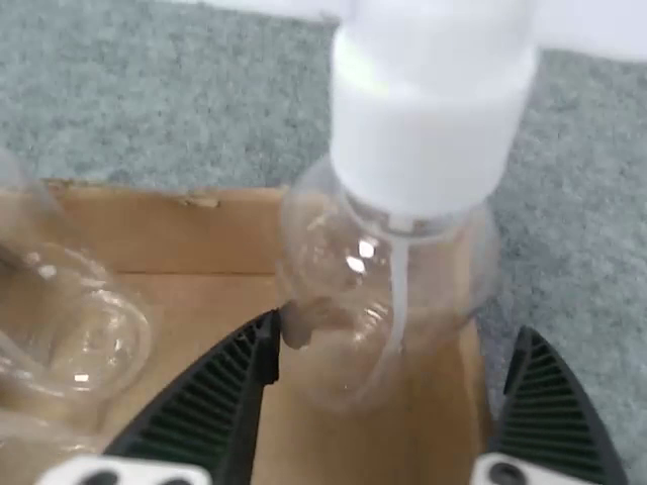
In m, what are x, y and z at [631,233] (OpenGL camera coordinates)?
(0.122, 0.004, -0.187)

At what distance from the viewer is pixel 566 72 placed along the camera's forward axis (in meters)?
0.227

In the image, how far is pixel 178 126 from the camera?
0.696 feet

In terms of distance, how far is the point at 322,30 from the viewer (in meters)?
0.242

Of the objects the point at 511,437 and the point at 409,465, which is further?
the point at 409,465

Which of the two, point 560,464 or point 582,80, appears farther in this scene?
point 582,80

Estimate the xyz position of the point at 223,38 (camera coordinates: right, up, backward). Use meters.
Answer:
(-0.056, 0.105, -0.234)

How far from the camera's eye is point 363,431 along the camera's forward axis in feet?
0.517

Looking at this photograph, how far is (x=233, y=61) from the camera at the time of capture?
0.747 feet

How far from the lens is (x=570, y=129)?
210 mm

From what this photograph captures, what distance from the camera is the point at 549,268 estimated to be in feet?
0.587

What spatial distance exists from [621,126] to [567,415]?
0.584 ft

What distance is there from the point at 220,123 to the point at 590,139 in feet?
0.556

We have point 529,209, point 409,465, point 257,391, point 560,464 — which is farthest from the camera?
point 529,209

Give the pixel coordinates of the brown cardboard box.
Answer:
[153, 243]

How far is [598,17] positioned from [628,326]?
153mm

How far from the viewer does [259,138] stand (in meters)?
0.207

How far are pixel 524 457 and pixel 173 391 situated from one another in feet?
0.227
